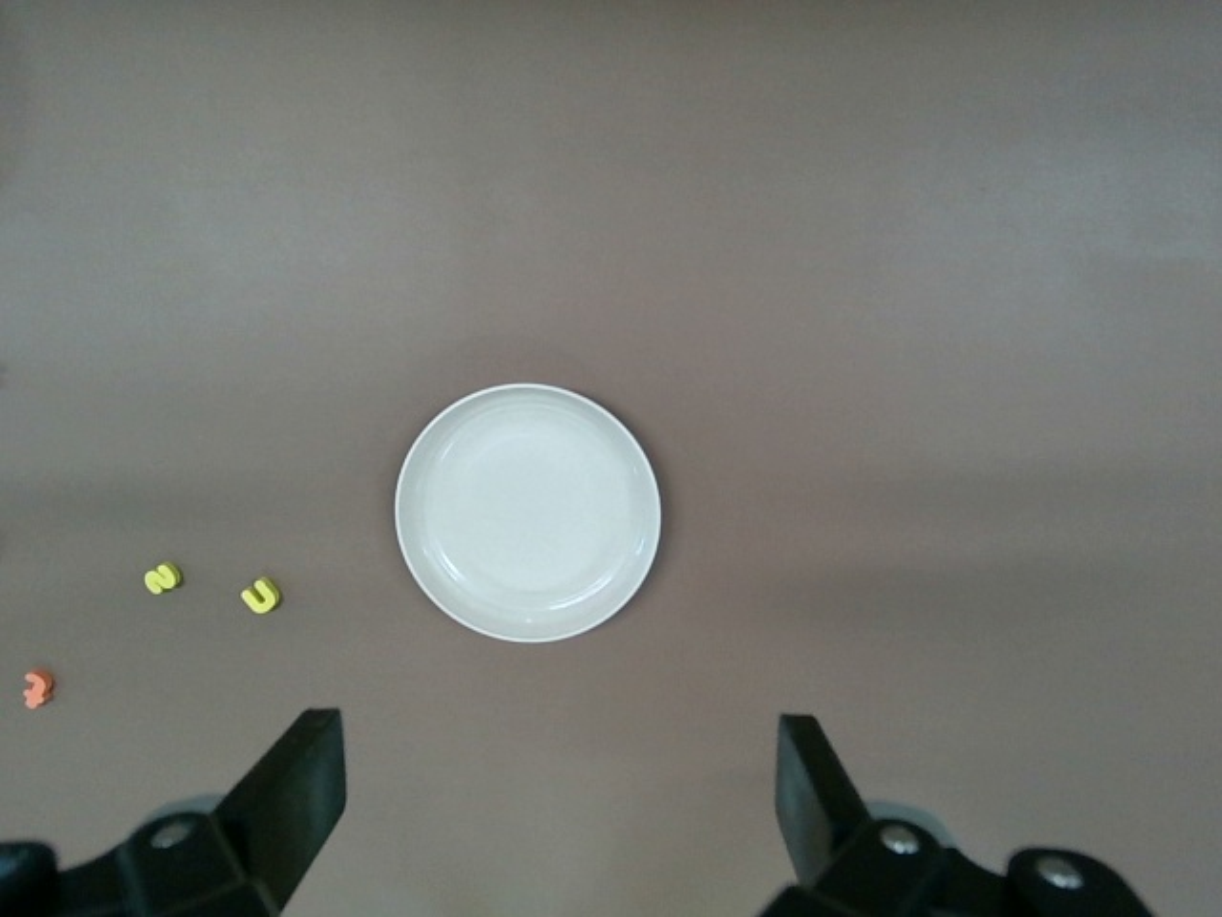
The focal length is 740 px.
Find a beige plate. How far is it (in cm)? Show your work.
Location: (529, 512)
Opposite edges: (394, 513), (661, 513)
Size in the image = 661 - 394 = 267 px
Actual size ≈ 20.1 cm
Distance from the camera = focal length × actual size / size in the image = 740 × 20.1 / 267 = 55.7 cm
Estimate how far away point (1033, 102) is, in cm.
51.3
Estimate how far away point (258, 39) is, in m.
0.52
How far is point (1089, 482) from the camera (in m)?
0.56
